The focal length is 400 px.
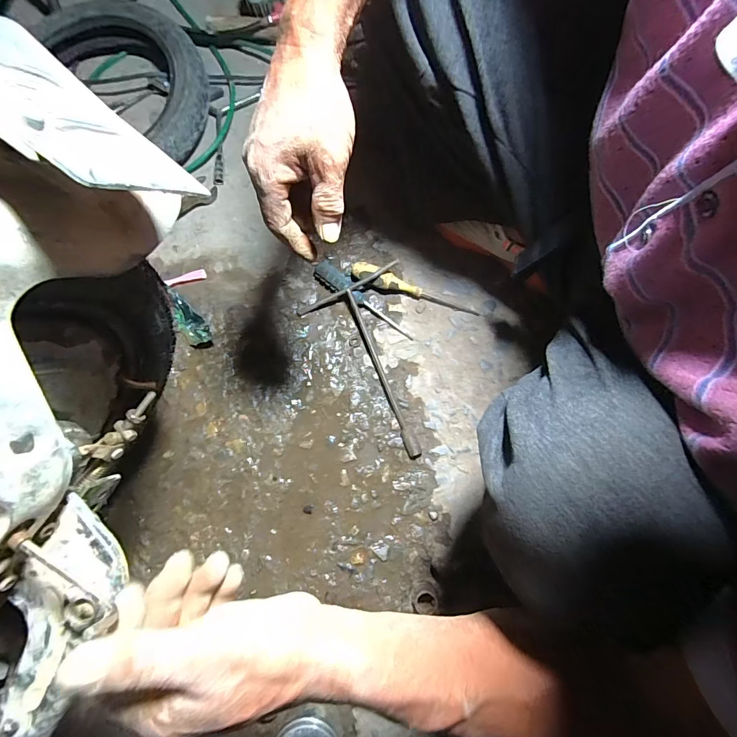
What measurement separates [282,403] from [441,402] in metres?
0.251

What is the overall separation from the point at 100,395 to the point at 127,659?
0.238 m

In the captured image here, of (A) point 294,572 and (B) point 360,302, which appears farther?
(B) point 360,302

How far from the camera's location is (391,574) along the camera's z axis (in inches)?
22.54

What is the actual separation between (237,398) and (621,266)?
1.712ft

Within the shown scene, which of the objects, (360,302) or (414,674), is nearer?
(414,674)

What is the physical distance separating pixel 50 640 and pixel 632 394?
410mm

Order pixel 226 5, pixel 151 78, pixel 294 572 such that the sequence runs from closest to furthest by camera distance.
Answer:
pixel 294 572 → pixel 151 78 → pixel 226 5

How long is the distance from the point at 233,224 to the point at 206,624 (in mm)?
612

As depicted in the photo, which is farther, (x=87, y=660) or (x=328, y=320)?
(x=328, y=320)

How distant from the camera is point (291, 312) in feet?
2.123

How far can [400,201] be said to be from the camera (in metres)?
0.640

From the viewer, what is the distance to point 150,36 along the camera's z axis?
691mm

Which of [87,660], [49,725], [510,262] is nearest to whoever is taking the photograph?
[87,660]

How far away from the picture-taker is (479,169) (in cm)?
45.2

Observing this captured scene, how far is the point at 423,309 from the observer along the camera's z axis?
0.660 meters

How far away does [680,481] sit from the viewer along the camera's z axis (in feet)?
0.684

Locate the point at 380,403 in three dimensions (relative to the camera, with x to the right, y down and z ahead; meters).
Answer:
(0.019, 0.055, 0.622)

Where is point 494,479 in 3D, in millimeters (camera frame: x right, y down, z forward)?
(82, 73, 258)

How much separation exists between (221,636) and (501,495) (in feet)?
0.571

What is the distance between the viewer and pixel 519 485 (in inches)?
9.05

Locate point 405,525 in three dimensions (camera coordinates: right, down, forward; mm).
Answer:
(54, 232, 586)

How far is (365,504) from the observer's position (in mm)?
588
